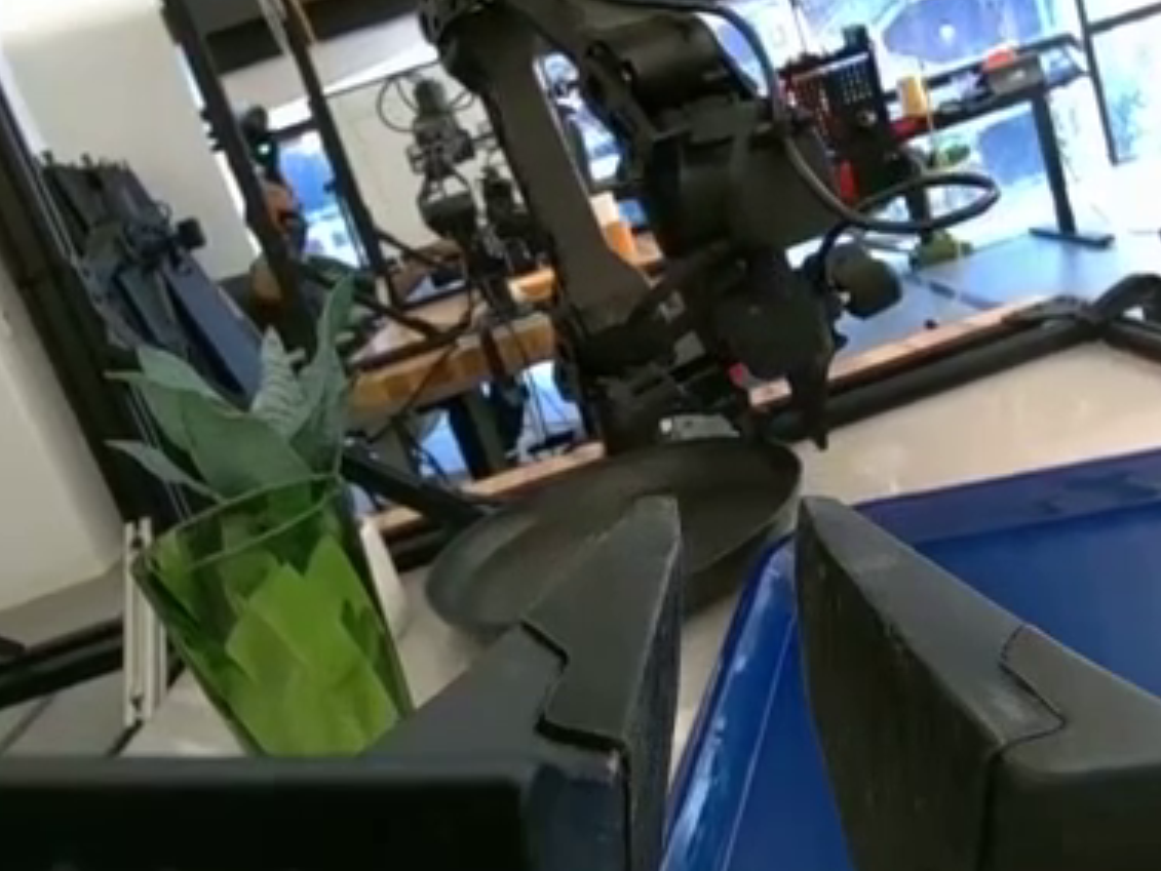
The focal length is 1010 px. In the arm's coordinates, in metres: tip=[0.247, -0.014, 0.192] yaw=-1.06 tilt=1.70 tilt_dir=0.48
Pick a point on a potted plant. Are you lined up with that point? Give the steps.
Potted plant: pixel (254, 586)
Spot straight below the gripper: below the image
Gap right in the image ~ -0.216 m
Gap up in the image ~ 0.285 m
Image right, in the arm's axes = (cos(yaw), sin(yaw)) = (cos(-1.06), sin(-1.06)) = (0.489, -0.872)
Image up, in the arm's axes = (-sin(yaw), cos(yaw)) = (0.872, 0.489)
Move = gap right * image right + gap up * image up = -0.216 * (0.489, -0.872) + 0.285 * (0.872, 0.489) = (0.143, 0.328) m
New position = tip + move = (0.247, -0.014) + (0.143, 0.328) = (0.390, 0.314) m
Distance to move = sqrt(0.143**2 + 0.328**2) = 0.358 m
Lined up (within 0.02 m)? 0.358 >= 0.02, so no
